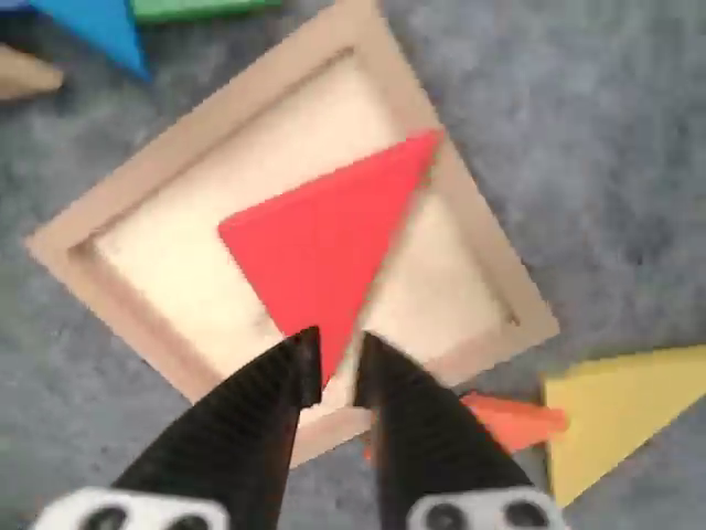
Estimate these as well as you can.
Input: From the camera's point of view, which is nearer: pixel column 410, row 39 or pixel column 436, row 401?
Output: Pixel column 436, row 401.
Input: From the camera's point of view, which is nearer: pixel column 271, row 449 or pixel column 495, row 311?
Output: Pixel column 271, row 449.
Input: From the camera's point of view, which is nearer: pixel column 312, row 501 or pixel column 437, row 325?
Output: Pixel column 437, row 325.
Input: How far is pixel column 64, row 71 from me, looking through this camera?
Output: ~14.2 centimeters.
Input: How much distance lies between pixel column 495, row 311 and pixel column 437, row 325, point to point?
Output: ~2.0 centimeters.
